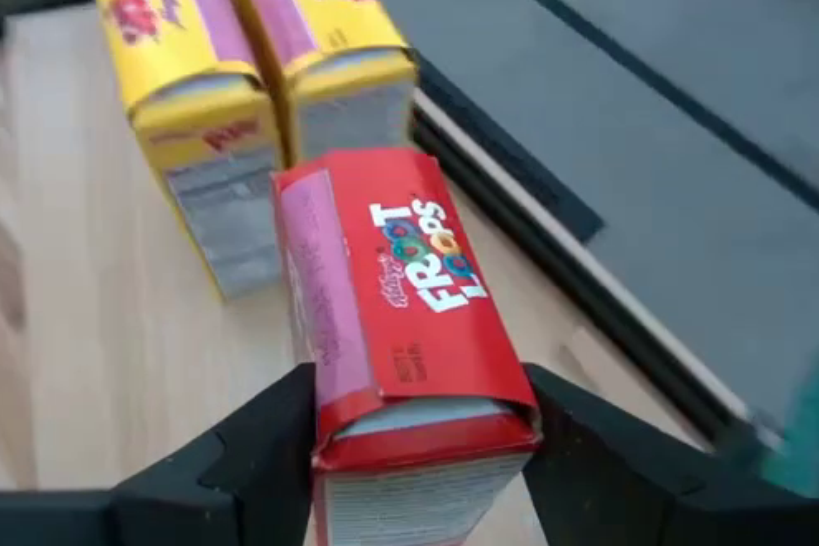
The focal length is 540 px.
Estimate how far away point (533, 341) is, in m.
0.41
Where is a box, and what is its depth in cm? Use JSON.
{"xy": [424, 394], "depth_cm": 8.7}
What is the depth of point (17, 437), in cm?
36.5
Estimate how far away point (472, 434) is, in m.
0.09
